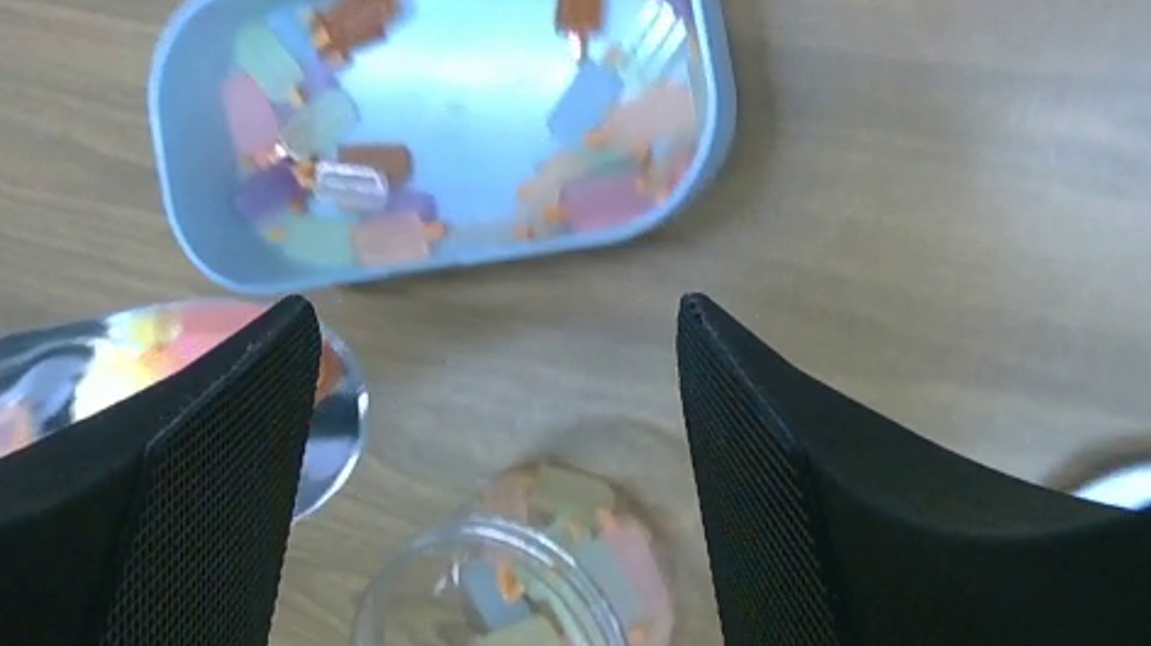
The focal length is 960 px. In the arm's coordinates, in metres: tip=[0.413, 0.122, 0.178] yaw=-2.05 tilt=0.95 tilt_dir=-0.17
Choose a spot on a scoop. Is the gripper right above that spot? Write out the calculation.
Scoop: pixel (32, 381)
Spot straight below the gripper: (714, 257)
Gap right in the picture ≈ -0.139 m
Gap up in the picture ≈ -0.024 m
Picture right, in the arm's axes = (cos(yaw), sin(yaw)) = (cos(-2.05), sin(-2.05)) = (-0.461, -0.887)
Picture up, in the arm's axes = (-sin(yaw), cos(yaw)) = (0.887, -0.461)
Move = gap right · picture right + gap up · picture up = -0.139 · (-0.461, -0.887) + (-0.024) · (0.887, -0.461) = (0.043, 0.134) m
Goal = tip + move = (0.413, 0.122) + (0.043, 0.134) = (0.456, 0.256) m
Length of the move = √(0.043² + 0.134²) = 0.141 m
Lined up (within 0.02 m)? 0.141 ≥ 0.02, so no
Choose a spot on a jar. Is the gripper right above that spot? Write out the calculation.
Jar: pixel (520, 622)
Spot straight below the gripper: (714, 257)
Gap right in the picture ≈ -0.070 m
Gap up in the picture ≈ -0.124 m
Picture right, in the arm's axes = (cos(yaw), sin(yaw)) = (cos(-2.05), sin(-2.05)) = (-0.461, -0.887)
Picture up, in the arm's axes = (-sin(yaw), cos(yaw)) = (0.887, -0.461)
Move = gap right · picture right + gap up · picture up = -0.070 · (-0.461, -0.887) + (-0.124) · (0.887, -0.461) = (-0.078, 0.119) m
Goal = tip + move = (0.413, 0.122) + (-0.078, 0.119) = (0.335, 0.241) m
Length of the move = √((-0.078)² + 0.119²) = 0.142 m
Lined up (within 0.02 m)? 0.142 ≥ 0.02, so no
